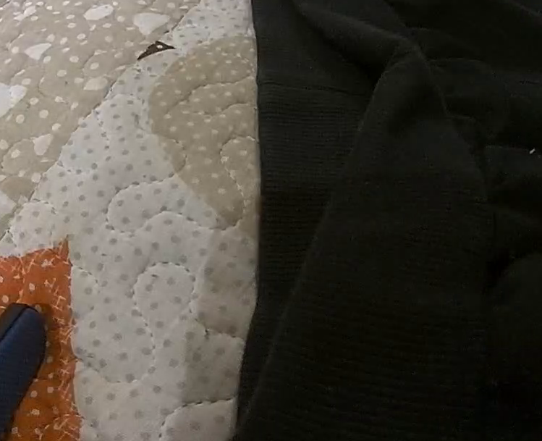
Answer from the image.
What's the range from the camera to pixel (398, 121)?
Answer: Measured from the camera, pixel (398, 121) is 10.8 centimetres away.
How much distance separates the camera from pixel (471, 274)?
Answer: Pixel (471, 274) has a depth from the camera of 8.7 centimetres.
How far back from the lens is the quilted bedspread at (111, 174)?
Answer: The distance from the camera to the quilted bedspread at (111, 174) is 12.0 centimetres.
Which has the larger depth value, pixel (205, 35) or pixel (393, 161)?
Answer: Out of pixel (205, 35) and pixel (393, 161), the one further from the camera is pixel (205, 35).
